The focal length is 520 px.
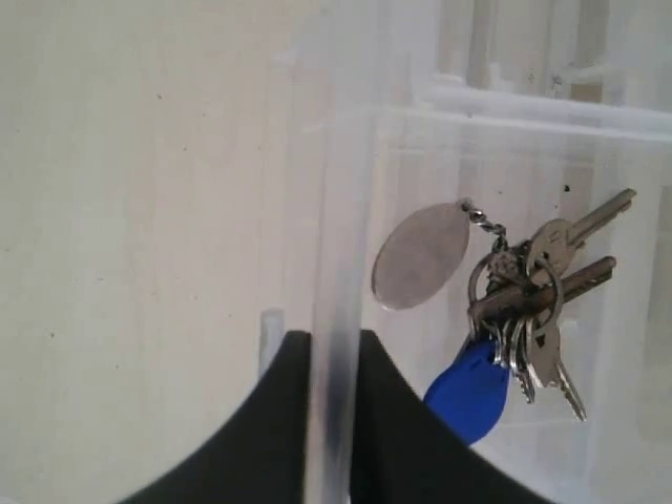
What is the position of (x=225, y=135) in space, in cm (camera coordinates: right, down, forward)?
(-6.1, -5.2, 28.8)

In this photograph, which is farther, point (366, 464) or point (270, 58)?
point (270, 58)

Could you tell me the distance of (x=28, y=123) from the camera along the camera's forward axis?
0.258 metres

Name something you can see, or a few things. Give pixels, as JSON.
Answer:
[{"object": "blue teardrop fob", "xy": [469, 390]}, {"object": "dull silver oval tag", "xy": [420, 256]}, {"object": "keys", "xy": [526, 306]}]

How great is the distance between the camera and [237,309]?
299mm

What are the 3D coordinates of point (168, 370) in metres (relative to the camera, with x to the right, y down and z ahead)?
(-0.093, 0.079, 0.290)

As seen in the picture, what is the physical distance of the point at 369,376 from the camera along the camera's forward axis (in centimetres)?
9.5

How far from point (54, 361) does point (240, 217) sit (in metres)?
0.121

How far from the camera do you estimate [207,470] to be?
0.214 ft

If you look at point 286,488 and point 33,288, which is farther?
point 33,288

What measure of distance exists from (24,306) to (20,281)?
0.041 ft

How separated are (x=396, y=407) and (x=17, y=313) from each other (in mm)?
248

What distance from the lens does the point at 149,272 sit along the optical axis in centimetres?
28.2

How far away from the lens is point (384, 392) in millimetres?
89

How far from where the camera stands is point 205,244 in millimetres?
290

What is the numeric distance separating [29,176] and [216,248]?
0.098 metres

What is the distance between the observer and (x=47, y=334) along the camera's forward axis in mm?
269
